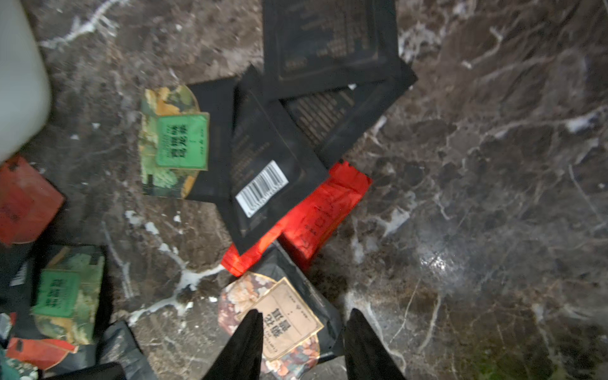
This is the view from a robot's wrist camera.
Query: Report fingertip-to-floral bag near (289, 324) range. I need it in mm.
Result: 56 mm in a straight line.
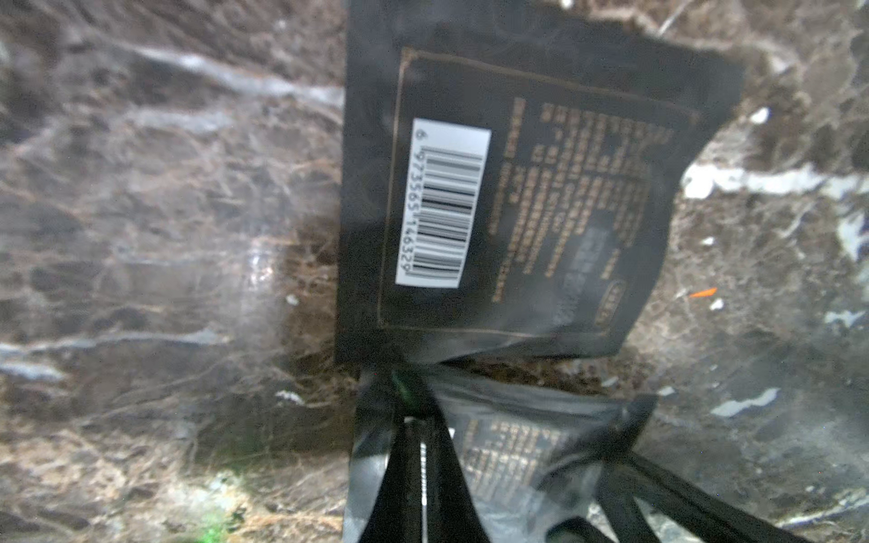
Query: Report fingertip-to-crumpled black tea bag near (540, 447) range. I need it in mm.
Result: 41 mm in a straight line.
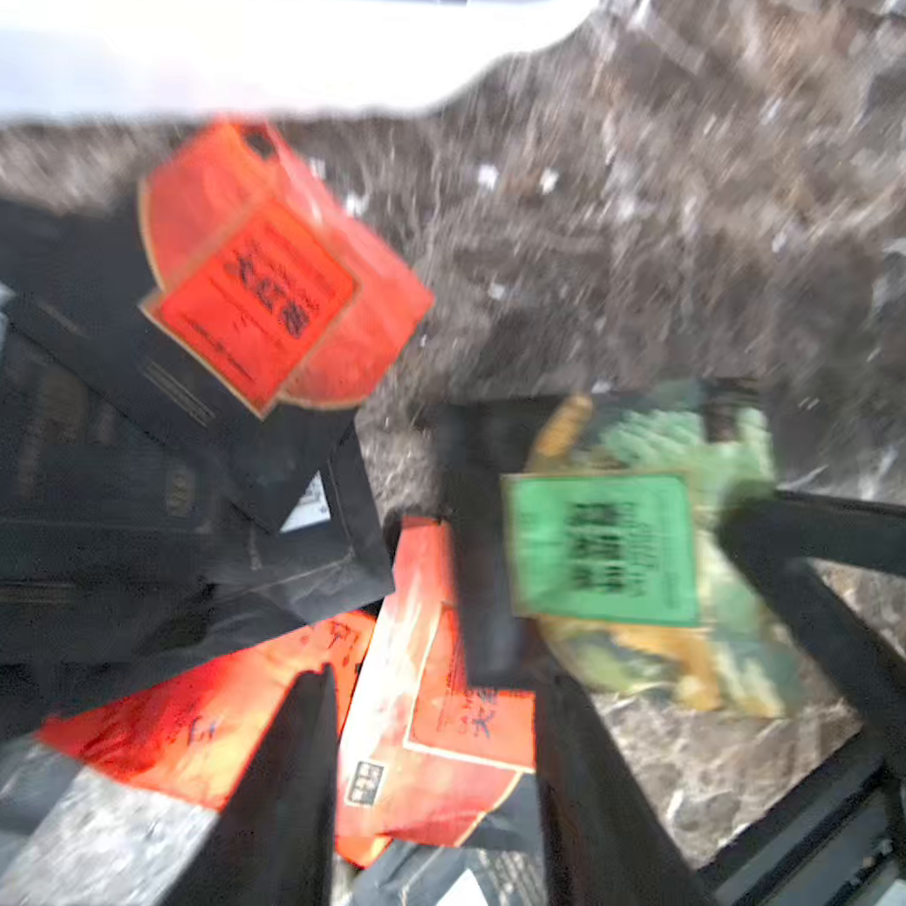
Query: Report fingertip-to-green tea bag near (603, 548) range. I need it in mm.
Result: 61 mm in a straight line.
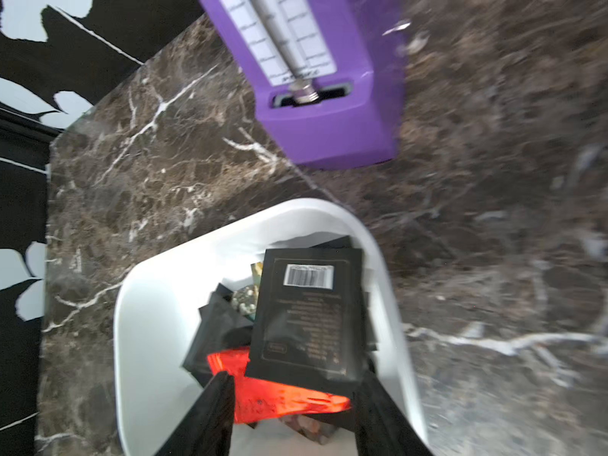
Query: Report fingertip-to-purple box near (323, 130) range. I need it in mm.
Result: 136 mm in a straight line.
